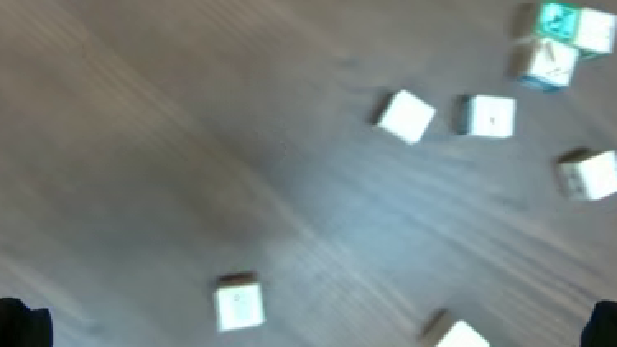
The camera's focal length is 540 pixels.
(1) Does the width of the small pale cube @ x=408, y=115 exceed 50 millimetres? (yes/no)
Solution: no
